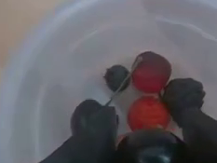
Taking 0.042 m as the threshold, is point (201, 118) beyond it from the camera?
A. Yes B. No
A
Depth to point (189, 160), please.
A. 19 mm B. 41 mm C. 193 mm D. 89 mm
D
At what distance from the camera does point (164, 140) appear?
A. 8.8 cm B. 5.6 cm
A
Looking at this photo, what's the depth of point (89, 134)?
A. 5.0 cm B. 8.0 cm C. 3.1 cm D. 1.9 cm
B
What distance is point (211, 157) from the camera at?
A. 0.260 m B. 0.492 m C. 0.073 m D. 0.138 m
C
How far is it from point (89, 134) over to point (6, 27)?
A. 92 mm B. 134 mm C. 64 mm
B
